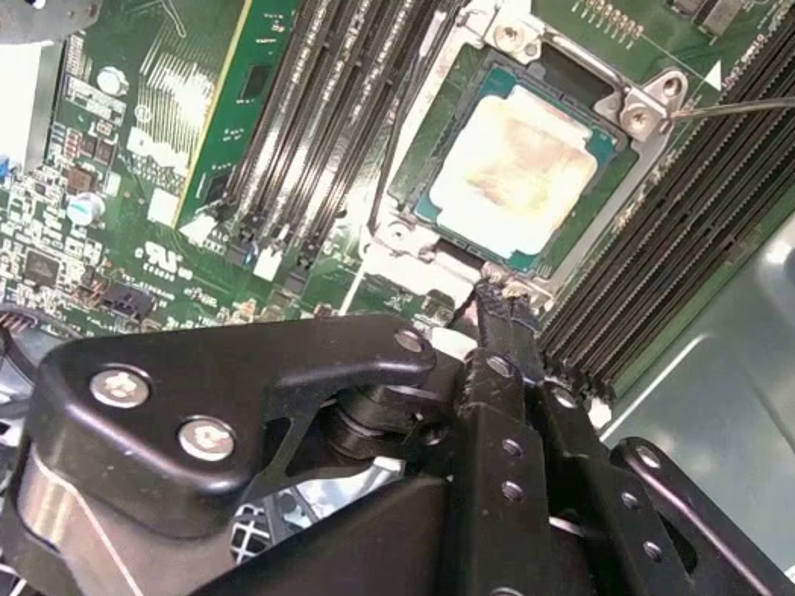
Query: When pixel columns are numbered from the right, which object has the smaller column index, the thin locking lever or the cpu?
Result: the thin locking lever
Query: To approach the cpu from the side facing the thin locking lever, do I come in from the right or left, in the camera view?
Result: right
